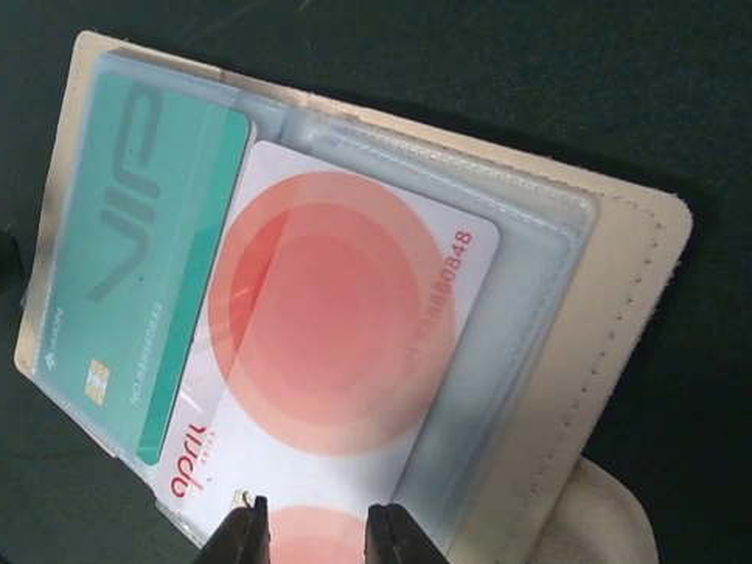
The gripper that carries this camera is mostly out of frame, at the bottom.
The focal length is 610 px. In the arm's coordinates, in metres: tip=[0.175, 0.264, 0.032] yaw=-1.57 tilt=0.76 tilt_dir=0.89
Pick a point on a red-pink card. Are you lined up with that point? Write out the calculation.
Red-pink card: pixel (330, 316)
Going straight down, the gripper lands at: (380, 507)
Gap right in the picture ~ -0.010 m
Gap up in the picture ~ 0.035 m
Picture right, in the arm's axes = (cos(yaw), sin(yaw)) = (cos(-1.57), sin(-1.57)) = (0.001, -1.000)
Picture up, in the arm's axes = (-sin(yaw), cos(yaw)) = (1.000, 0.001)
Move = gap right * picture right + gap up * picture up = -0.010 * (0.001, -1.000) + 0.035 * (1.000, 0.001) = (0.035, 0.010) m
New position = tip + move = (0.175, 0.264) + (0.035, 0.010) = (0.210, 0.274) m
Length of the move = sqrt(0.035**2 + 0.010**2) = 0.036 m
Lined up (within 0.02 m)? 0.036 >= 0.02, so no
